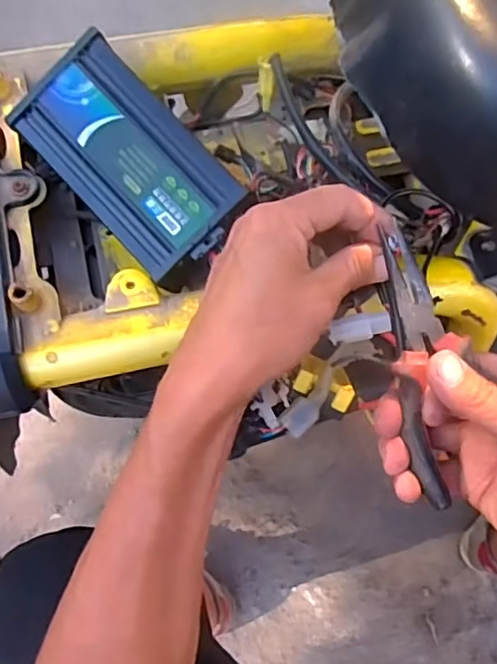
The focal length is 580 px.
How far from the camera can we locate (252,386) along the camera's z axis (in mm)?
301

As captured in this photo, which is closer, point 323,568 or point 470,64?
point 470,64

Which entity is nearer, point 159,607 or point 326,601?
point 159,607

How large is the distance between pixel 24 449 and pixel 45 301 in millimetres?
613

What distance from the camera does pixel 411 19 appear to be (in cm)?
28.9

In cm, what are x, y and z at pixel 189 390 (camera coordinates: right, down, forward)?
(-3.0, 3.0, 29.8)

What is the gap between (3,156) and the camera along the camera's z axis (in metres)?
0.423

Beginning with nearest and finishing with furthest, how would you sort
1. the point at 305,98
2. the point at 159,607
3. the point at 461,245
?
1. the point at 159,607
2. the point at 461,245
3. the point at 305,98

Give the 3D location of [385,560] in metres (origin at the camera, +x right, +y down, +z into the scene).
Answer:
(0.208, 0.346, 0.856)

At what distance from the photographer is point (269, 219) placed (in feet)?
0.990

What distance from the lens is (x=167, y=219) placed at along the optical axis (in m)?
0.385

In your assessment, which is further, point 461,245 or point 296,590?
point 296,590

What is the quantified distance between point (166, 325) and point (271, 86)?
20.5cm

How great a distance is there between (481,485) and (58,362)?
0.268m

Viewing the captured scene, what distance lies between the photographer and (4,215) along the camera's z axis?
40.2cm

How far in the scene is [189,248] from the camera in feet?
1.253

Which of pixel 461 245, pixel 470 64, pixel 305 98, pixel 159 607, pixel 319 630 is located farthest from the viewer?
pixel 319 630

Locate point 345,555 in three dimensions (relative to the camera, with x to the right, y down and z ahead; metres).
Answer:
(0.146, 0.337, 0.853)

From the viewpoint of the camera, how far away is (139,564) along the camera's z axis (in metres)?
0.294

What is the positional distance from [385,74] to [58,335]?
9.54 inches

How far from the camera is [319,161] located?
0.424m

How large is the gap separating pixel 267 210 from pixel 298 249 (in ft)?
0.085

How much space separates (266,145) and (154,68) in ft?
0.332
